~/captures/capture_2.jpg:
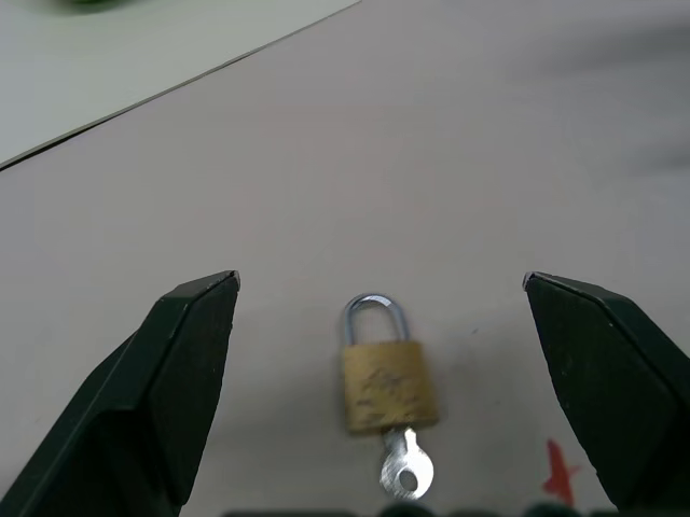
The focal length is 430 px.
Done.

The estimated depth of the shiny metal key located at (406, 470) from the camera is 4.2 inches.
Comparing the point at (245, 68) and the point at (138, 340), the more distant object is the point at (245, 68).
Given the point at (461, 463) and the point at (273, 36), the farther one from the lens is the point at (273, 36).
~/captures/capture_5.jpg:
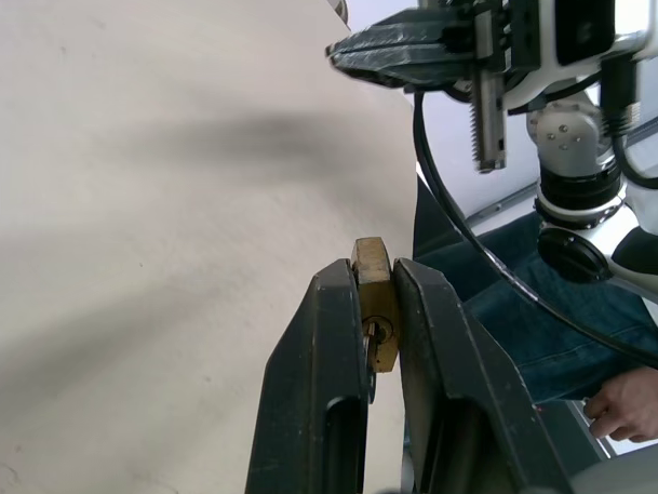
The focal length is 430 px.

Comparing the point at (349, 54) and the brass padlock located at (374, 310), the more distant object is the point at (349, 54).
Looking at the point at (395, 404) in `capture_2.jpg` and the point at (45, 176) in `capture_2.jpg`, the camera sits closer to the point at (395, 404) in `capture_2.jpg`.
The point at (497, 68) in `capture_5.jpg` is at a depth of 7.1 inches.
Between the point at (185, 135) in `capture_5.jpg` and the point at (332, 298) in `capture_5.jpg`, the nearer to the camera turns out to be the point at (332, 298) in `capture_5.jpg`.
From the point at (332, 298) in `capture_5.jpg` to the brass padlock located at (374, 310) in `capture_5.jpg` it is 0.7 inches.
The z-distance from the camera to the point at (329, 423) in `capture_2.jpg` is 4.4 inches.
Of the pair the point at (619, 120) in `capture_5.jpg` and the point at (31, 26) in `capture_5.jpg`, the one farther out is the point at (619, 120) in `capture_5.jpg`.
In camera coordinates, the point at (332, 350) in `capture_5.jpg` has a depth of 2.6 inches.
